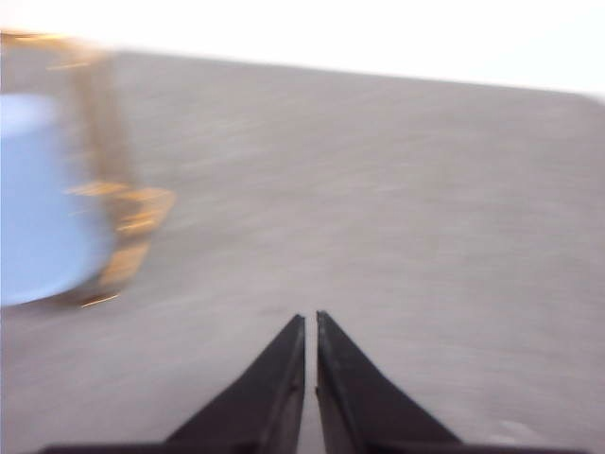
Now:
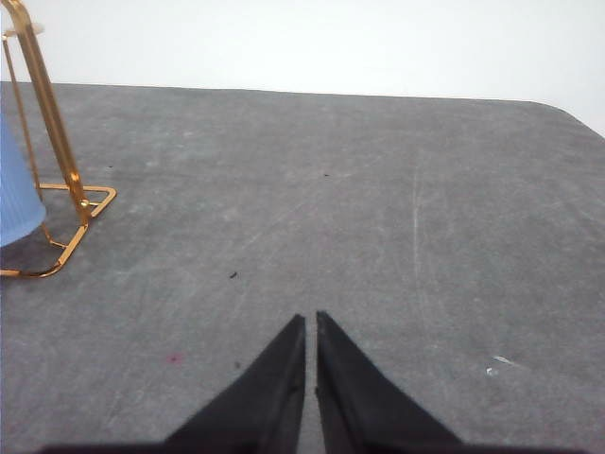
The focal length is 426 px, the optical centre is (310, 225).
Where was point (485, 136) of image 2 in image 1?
[541, 144]
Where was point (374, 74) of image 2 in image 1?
[431, 59]
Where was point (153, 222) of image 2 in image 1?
[206, 238]
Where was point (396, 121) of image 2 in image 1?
[449, 118]
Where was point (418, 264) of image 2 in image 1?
[455, 308]
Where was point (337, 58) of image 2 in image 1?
[394, 40]
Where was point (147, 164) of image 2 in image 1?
[201, 163]
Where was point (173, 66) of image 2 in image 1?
[223, 39]
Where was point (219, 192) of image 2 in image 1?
[267, 204]
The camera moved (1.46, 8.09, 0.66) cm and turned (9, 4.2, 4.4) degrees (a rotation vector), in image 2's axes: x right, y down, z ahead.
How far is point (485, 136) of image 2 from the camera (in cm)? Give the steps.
Match in image 1: (541, 144)
Lens distortion: small
Without the rotation = (541, 144) rotated by (-9, -4.2, -4.4) degrees = (494, 198)
Parallax in y = 198 - 136 = 62 px
Pixels from centre = 198 - 225 = -27 px
Depth = (focal length * move down - pixels from centre * move ahead) / parallax = (426 * 8.09 - (-27) * 0.66) / 62 = (3446.34 - (-17.82)) / 62 = 3464.16 / 62 = 55.9 cm
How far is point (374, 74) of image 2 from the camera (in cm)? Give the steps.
Match in image 1: (431, 59)
Lens distortion: small
Without the rotation = (431, 59) rotated by (-9, -4.2, -4.4) degrees = (383, 127)
Parallax in y = 127 - 74 = 53 px
Pixels from centre = 127 - 225 = -98 px
Depth = (focal length * move down - pixels from centre * move ahead) / parallax = (426 * 8.09 - (-98) * 0.66) / 53 = (3446.34 - (-64.68)) / 53 = 3511.02 / 53 = 66.2 cm
